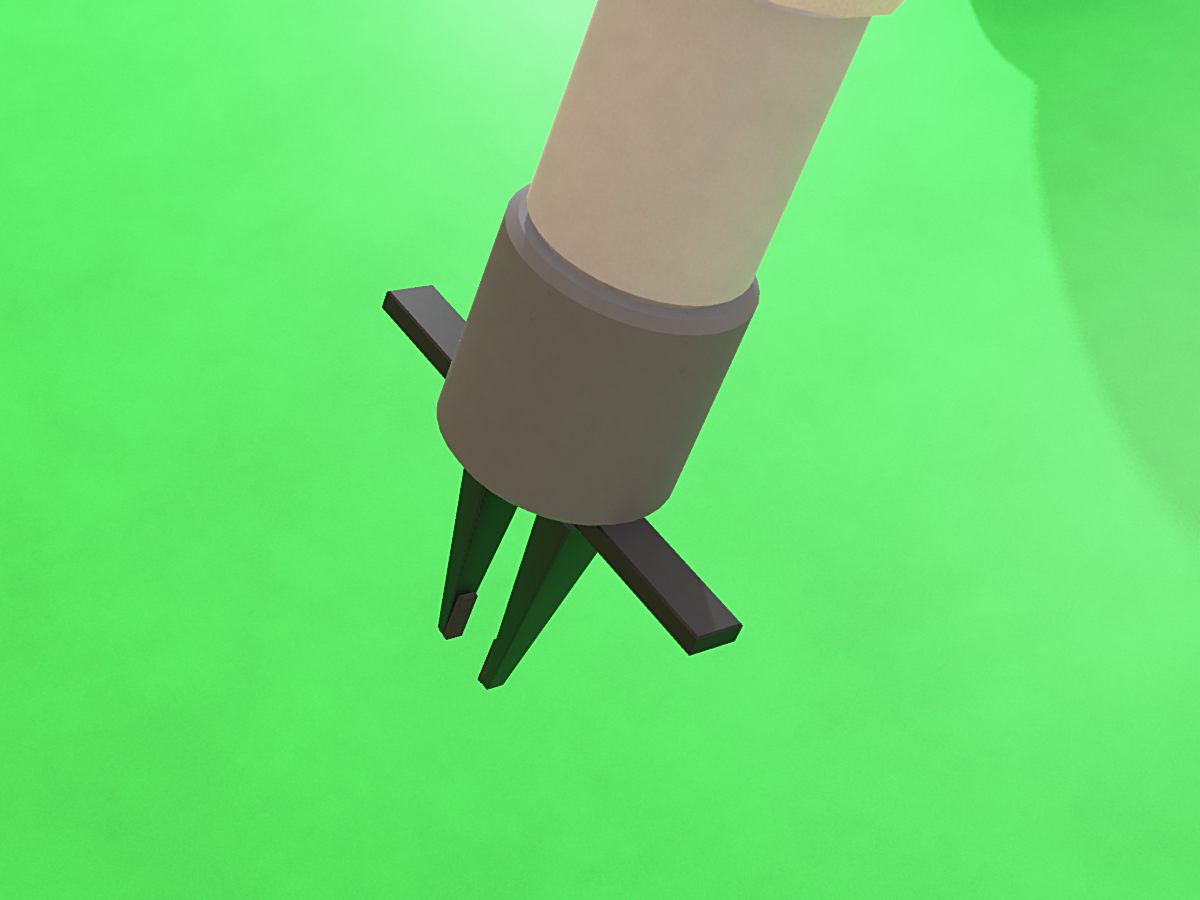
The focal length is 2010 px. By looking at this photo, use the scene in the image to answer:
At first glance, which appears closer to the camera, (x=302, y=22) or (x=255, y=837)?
(x=255, y=837)

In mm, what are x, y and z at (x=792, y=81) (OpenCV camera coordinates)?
(37, -71, 390)

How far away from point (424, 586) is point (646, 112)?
0.32 meters

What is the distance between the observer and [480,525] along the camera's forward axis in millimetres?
492

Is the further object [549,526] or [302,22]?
[302,22]

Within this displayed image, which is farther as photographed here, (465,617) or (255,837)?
(255,837)

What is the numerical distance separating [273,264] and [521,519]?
0.15 metres

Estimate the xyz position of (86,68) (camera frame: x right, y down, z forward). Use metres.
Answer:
(-0.209, -0.155, 0.820)

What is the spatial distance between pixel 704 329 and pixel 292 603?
299 mm

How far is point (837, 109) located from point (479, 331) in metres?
0.42

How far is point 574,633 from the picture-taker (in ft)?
2.23

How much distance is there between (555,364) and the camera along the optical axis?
0.43 metres

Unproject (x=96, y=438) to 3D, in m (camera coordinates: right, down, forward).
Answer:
(-0.180, -0.004, 0.718)

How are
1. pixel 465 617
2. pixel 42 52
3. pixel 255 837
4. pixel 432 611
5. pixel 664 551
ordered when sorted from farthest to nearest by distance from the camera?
pixel 42 52, pixel 432 611, pixel 255 837, pixel 465 617, pixel 664 551

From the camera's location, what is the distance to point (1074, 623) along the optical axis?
69.0 cm

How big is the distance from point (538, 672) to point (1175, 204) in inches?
12.92

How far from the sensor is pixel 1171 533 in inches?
28.01

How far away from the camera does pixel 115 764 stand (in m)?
0.65

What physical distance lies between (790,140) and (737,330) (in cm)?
4.8

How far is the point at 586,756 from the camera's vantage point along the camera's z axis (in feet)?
2.15

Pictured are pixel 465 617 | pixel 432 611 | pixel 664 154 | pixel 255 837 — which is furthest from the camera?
pixel 432 611

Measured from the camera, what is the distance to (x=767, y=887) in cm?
63.2

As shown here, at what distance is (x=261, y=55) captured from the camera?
82.8cm
